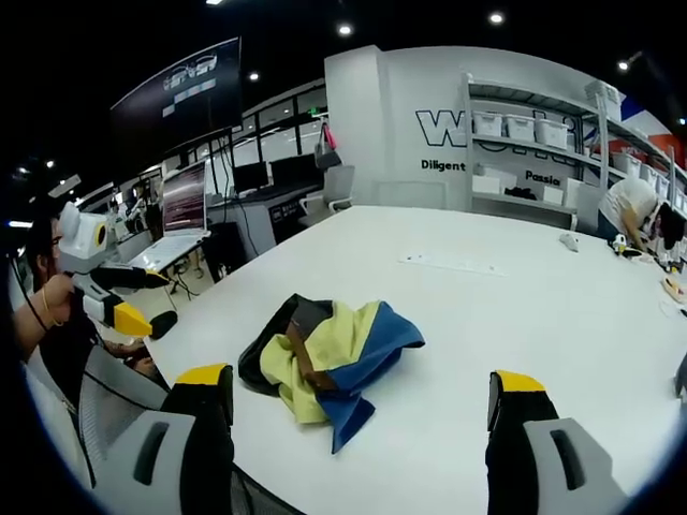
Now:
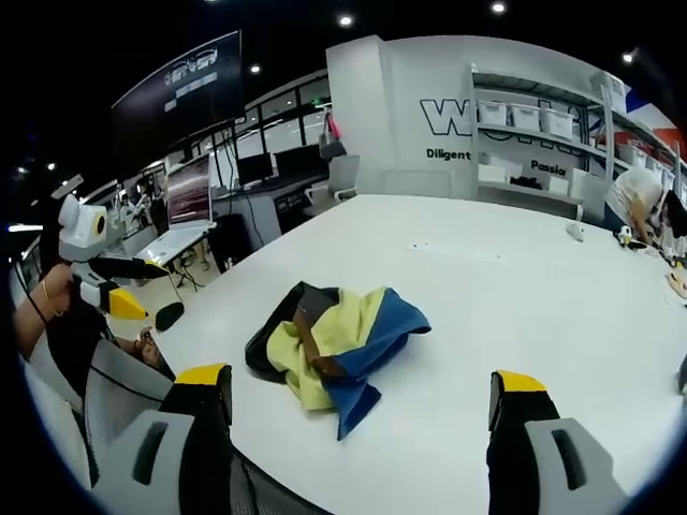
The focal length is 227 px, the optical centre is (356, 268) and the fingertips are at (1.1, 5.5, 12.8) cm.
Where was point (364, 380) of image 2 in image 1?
[357, 394]
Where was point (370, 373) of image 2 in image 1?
[364, 388]
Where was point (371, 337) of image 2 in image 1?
[365, 352]
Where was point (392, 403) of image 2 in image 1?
[386, 417]
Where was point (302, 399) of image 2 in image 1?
[295, 413]
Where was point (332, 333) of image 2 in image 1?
[325, 346]
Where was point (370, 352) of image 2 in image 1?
[363, 367]
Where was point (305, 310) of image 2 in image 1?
[298, 324]
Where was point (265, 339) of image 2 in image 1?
[259, 352]
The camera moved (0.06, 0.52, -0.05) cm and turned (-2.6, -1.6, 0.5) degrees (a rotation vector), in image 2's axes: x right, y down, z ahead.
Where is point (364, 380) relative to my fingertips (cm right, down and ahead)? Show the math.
Match in image 1: (357, 394)
Lens distortion: too large to triangulate
Depth by eye ≈ 26.0 cm
Right of the camera ≈ 1.0 cm
Down from the camera ≈ 14.0 cm
Offset = (right, down, depth) - fingertips = (1.0, 14.0, 26.0) - (1.1, 5.5, 12.8) = (-0.1, 8.5, 13.2) cm
Between the fingers? no
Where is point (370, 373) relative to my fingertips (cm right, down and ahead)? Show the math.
Match in image 1: (364, 388)
Lens distortion: small
With the camera's turn undone = (364, 388) rotated by (2.6, 1.6, -0.5) degrees = (371, 375)
Parallax in y = 375 - 373 = 2 px, too small to triangulate
Depth by eye ≈ 26.5 cm
Right of the camera ≈ 1.8 cm
Down from the camera ≈ 13.3 cm
Offset = (right, down, depth) - fingertips = (1.8, 13.3, 26.5) - (1.1, 5.5, 12.8) = (0.7, 7.8, 13.7) cm
Between the fingers? no
